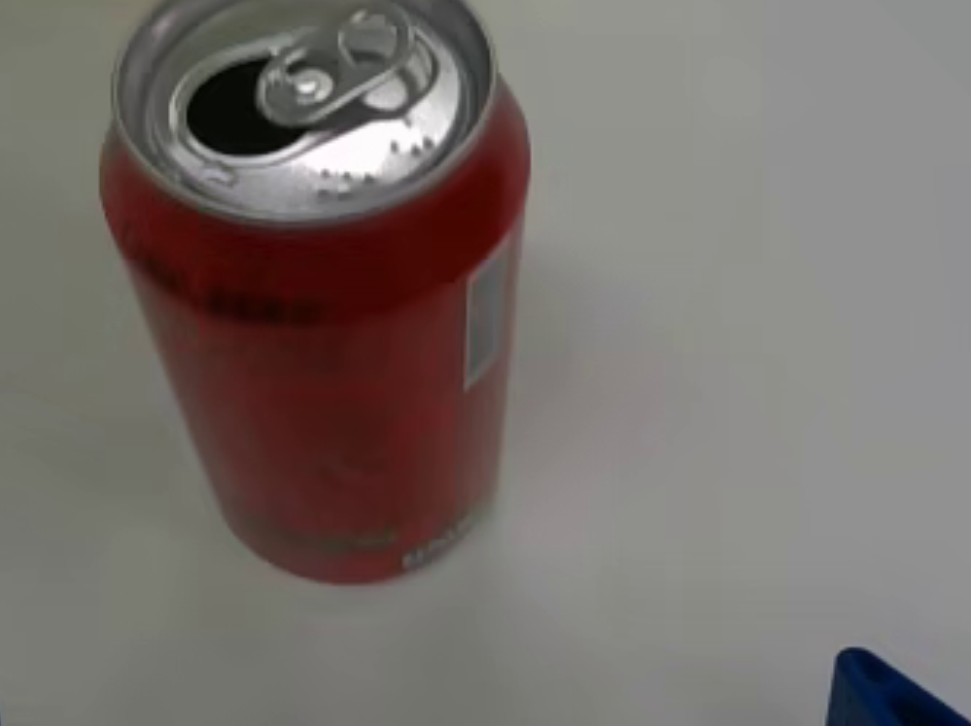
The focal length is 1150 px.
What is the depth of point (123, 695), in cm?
23.8
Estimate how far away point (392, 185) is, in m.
0.151
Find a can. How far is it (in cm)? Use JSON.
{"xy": [322, 220], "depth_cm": 14.8}
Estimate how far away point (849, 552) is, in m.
0.253
